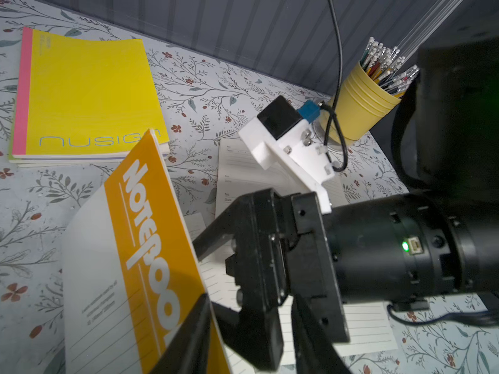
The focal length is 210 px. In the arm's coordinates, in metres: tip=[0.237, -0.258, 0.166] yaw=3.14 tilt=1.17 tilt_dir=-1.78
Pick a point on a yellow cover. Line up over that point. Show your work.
Yellow cover: pixel (87, 107)
Spot straight below the gripper: (250, 305)
Gap right in the image ~ -0.164 m
Gap up in the image ~ 0.215 m
Image right, in the arm's axes = (cos(yaw), sin(yaw)) = (cos(3.14), sin(3.14)) = (-1.000, 0.002)
Image up, in the arm's axes = (-sin(yaw), cos(yaw)) = (-0.002, -1.000)
Move = gap right * image right + gap up * image up = -0.164 * (-1.000, 0.002) + 0.215 * (-0.002, -1.000) = (0.164, -0.215) m
Goal = tip + move = (0.237, -0.258) + (0.164, -0.215) = (0.401, -0.473) m
Length of the move = sqrt(0.164**2 + (-0.215)**2) = 0.270 m
Lined up before moving (within 0.02 m)? 0.270 >= 0.02, so no
